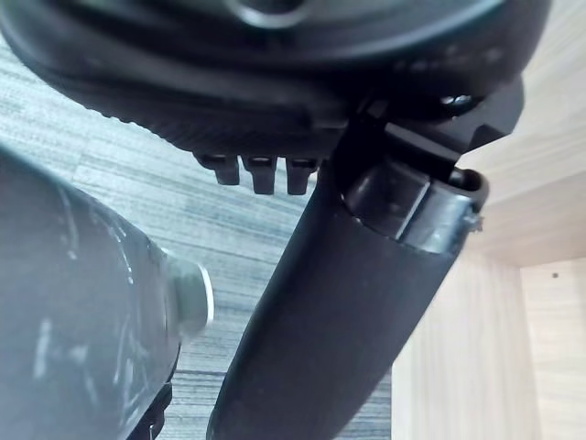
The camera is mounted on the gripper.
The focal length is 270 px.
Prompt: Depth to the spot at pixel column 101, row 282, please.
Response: 2.9 inches

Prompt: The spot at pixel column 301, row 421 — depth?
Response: 2.5 inches

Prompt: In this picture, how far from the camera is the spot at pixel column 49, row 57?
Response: 1.6 inches

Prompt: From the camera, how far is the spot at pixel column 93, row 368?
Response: 2.8 inches

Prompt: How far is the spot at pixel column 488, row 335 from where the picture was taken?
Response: 23.6 inches

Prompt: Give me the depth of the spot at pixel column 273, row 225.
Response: 20.9 inches

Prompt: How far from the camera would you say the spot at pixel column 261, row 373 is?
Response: 2.4 inches

